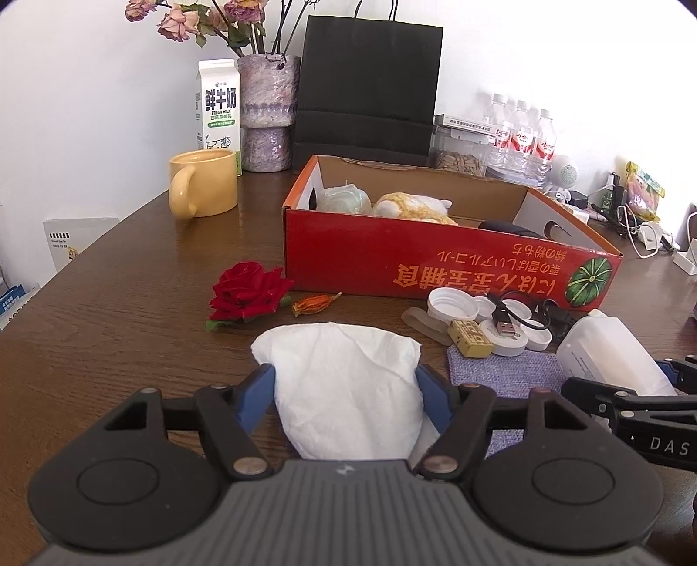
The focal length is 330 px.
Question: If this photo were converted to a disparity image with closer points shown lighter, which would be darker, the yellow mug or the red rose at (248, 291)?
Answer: The yellow mug.

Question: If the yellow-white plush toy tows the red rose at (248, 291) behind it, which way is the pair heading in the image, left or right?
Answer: Right.

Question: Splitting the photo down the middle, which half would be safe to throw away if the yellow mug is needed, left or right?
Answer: Right.

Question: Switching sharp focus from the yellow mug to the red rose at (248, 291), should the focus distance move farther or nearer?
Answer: Nearer.

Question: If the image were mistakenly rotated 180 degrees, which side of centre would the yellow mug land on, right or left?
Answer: Right.

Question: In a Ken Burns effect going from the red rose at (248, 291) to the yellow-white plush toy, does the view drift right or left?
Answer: Right.

